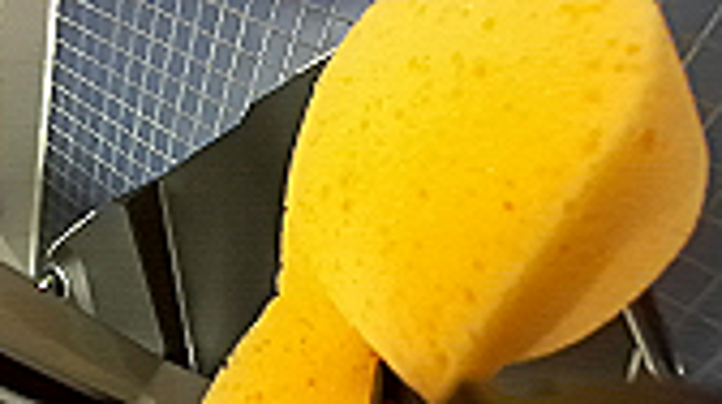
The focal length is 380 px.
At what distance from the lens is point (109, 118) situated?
85.2 centimetres

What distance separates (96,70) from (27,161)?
13.37 inches

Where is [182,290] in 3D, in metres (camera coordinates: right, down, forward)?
(-0.198, 0.100, 0.441)

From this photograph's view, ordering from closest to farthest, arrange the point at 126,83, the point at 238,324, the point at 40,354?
the point at 40,354 < the point at 238,324 < the point at 126,83

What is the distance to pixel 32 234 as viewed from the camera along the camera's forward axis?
105.5cm

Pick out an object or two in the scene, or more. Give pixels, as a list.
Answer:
- sponge [483, 182]

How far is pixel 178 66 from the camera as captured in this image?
2.405 ft

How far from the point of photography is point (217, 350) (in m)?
0.408

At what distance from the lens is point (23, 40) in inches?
32.86

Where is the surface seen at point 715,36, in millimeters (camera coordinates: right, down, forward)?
(362, -167, 369)

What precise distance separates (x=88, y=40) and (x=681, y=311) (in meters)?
1.162

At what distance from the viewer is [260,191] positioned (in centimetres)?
32.9

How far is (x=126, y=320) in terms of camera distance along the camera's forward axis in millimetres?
449

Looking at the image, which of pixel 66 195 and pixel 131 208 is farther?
pixel 66 195

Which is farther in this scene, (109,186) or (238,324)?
(109,186)

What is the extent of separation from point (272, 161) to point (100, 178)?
794 millimetres

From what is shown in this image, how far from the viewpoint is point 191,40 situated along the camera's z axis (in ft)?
2.316

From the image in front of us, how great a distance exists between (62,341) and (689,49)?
588 mm
